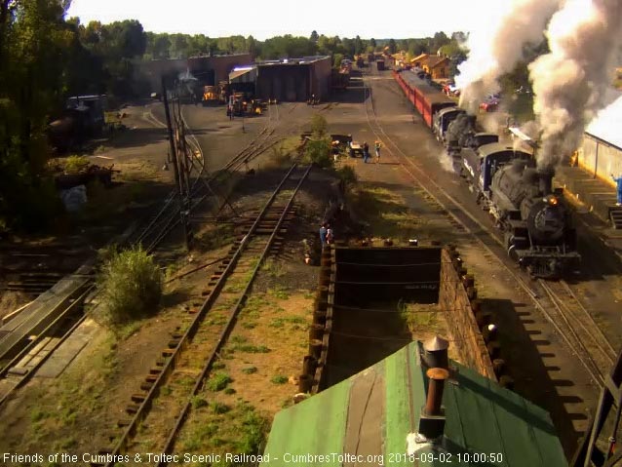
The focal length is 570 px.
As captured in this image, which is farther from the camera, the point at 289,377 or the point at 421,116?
the point at 421,116

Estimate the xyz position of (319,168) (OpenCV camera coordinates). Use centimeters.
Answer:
(40, -313, 2733)

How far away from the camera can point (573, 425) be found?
384 inches

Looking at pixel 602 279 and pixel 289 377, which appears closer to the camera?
pixel 289 377

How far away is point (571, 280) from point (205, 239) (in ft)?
37.0

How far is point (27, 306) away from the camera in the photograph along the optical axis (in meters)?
16.0

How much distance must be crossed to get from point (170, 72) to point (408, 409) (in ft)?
55.7

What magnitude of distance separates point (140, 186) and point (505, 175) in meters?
16.4

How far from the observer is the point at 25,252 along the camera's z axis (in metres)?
19.6

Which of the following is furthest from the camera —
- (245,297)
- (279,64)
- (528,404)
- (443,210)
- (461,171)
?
(279,64)

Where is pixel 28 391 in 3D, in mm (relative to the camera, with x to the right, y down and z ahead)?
(-5745, 3215, 11602)

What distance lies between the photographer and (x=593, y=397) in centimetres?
1052

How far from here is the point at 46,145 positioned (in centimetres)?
2283

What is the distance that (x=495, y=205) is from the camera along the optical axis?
762 inches

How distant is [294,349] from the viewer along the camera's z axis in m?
11.6

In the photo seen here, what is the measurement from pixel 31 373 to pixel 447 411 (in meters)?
10.9

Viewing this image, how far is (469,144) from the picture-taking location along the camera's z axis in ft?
85.1

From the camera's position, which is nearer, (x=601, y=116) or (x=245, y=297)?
(x=245, y=297)

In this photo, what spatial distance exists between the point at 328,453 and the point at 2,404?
30.4ft

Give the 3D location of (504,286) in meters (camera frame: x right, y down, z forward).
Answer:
(5.24, 1.43, 15.43)

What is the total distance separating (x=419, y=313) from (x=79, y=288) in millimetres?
9824

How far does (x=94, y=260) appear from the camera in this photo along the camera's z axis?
18.7 meters

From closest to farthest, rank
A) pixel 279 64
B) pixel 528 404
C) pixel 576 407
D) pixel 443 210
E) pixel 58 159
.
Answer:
pixel 528 404
pixel 576 407
pixel 443 210
pixel 58 159
pixel 279 64
